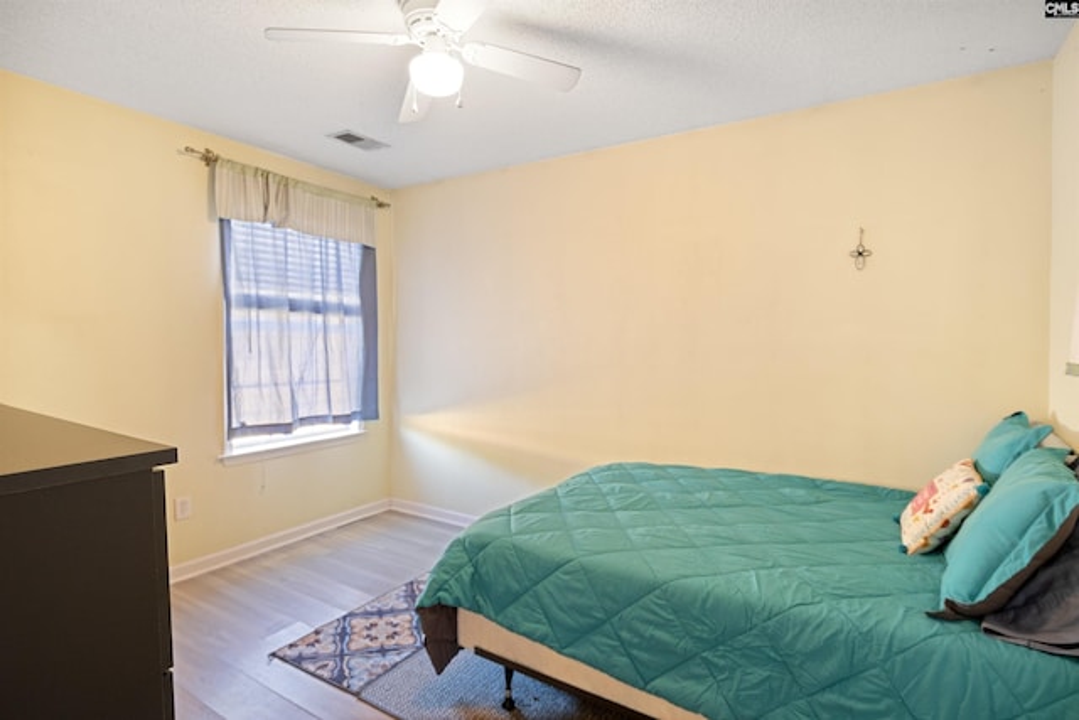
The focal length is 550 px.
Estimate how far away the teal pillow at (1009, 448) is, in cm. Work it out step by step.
Endpoints: (983, 480), (1050, 425)
Physical size ≈ 30.7 cm
Apparent size = √((1050 - 983)² + (480 - 425)²) = 87 px
Depth = focal length × physical size / apparent size = 550 × 30.7 / 87 = 194.1 cm
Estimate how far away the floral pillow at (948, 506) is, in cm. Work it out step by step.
Endpoints: (901, 546), (977, 470)
Physical size ≈ 34.6 cm
Apparent size = √((977 - 901)² + (546 - 470)²) = 107 px
Depth = focal length × physical size / apparent size = 550 × 34.6 / 107 = 177.9 cm
